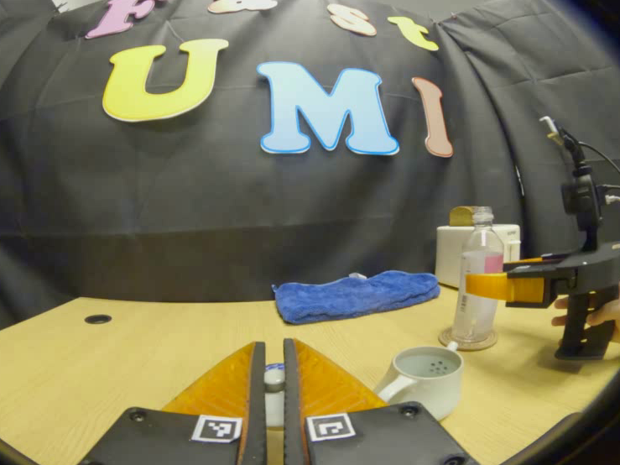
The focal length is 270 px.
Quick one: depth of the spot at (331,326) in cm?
45.8
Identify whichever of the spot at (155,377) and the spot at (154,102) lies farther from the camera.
spot at (154,102)
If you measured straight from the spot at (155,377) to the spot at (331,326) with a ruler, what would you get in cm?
31.1
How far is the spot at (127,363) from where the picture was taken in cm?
25.4
